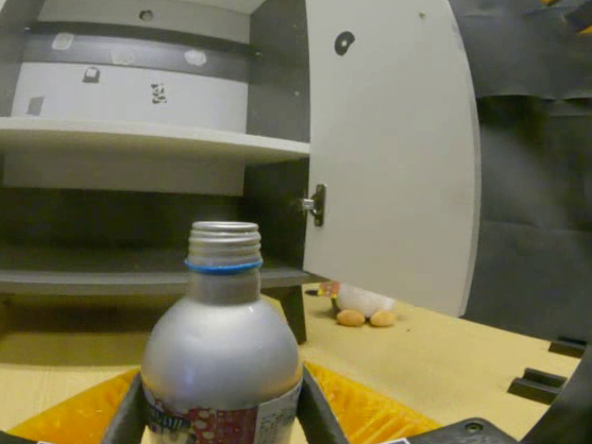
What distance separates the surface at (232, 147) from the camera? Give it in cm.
41.7 centimeters.
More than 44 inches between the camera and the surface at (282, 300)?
No.
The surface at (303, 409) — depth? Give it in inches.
4.5 inches.
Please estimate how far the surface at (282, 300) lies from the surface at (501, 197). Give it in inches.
35.0 inches.
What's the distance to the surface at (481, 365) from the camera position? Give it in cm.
42.0 centimeters.
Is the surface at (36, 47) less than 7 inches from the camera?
No.
